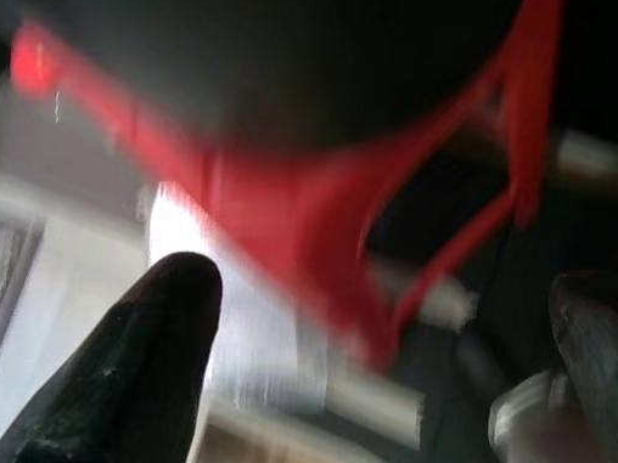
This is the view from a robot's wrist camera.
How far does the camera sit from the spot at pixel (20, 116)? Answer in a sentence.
Relative to the camera, the spot at pixel (20, 116) sits at a depth of 94.8 centimetres.
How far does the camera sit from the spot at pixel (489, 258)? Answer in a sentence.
Relative to the camera, the spot at pixel (489, 258) sits at a depth of 65.1 centimetres.
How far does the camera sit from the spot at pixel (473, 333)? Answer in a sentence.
Relative to the camera, the spot at pixel (473, 333) sits at a depth of 65.4 centimetres.
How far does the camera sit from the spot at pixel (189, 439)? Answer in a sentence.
Relative to the camera, the spot at pixel (189, 439) sits at a depth of 8.1 centimetres.
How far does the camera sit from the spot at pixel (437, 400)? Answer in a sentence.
Relative to the camera, the spot at pixel (437, 400) sits at a depth of 66.2 centimetres.
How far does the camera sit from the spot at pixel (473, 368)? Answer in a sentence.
Relative to the camera, the spot at pixel (473, 368) sits at a depth of 64.2 centimetres.
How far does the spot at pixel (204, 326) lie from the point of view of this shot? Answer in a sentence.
The range from the camera to the spot at pixel (204, 326) is 8.9 centimetres.
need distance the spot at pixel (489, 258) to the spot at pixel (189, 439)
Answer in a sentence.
Measured in 3D, the distance from the spot at pixel (489, 258) to the spot at pixel (189, 439) is 63.0 centimetres.
